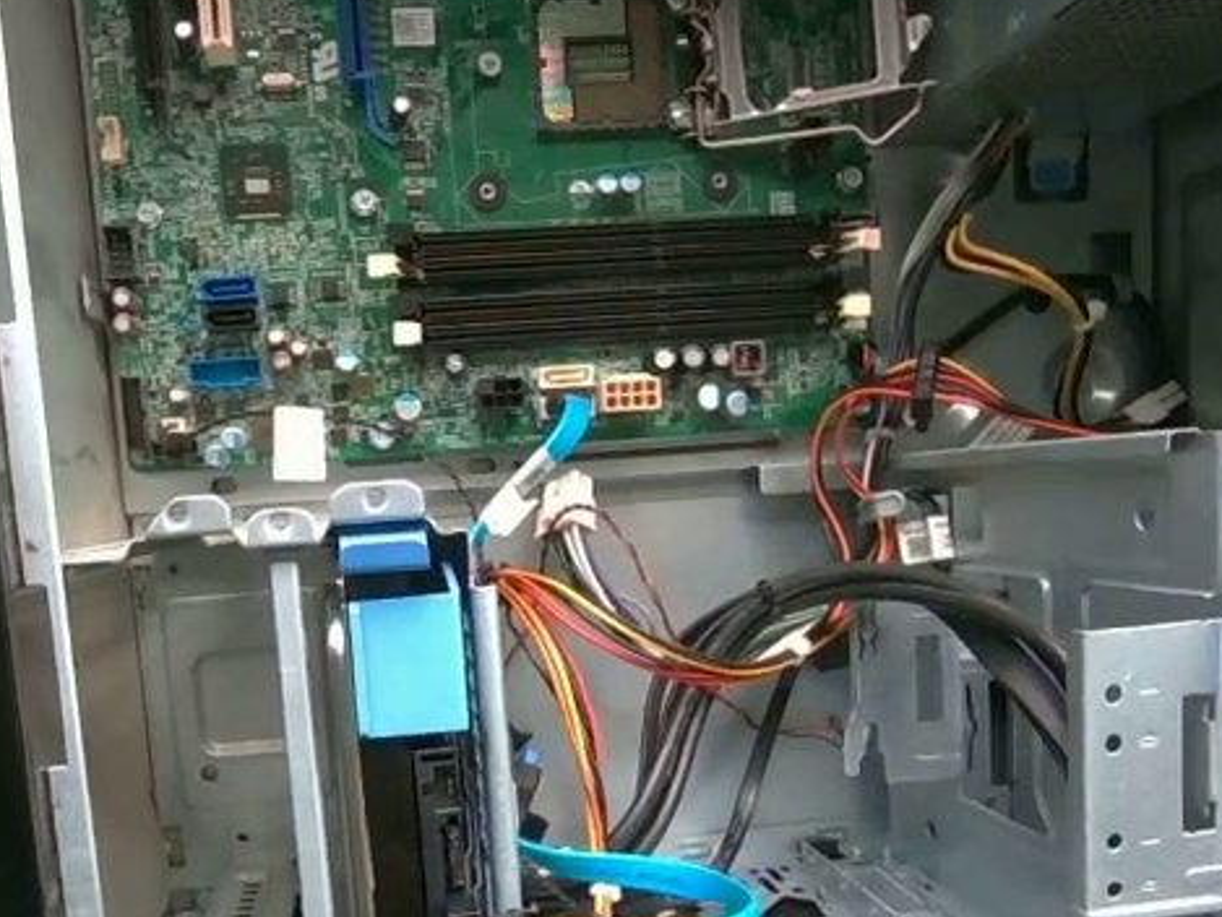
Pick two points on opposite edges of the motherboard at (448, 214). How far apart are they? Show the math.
Actual size: about 24.2 cm
Endpoints: (102, 214), (863, 214)
Size in the image = 863 - 102 = 761 px
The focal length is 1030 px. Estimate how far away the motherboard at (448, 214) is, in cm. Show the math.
Distance from the camera = focal length * actual size / size in the image = 1030 * 24.2 / 761 = 32.8 cm
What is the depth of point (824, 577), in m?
0.294
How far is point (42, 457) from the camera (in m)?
0.177
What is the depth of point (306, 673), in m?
0.198
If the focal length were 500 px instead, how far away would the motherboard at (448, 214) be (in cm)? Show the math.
Distance from the camera = focal length * actual size / size in the image = 500 * 24.2 / 761 = 15.9 cm
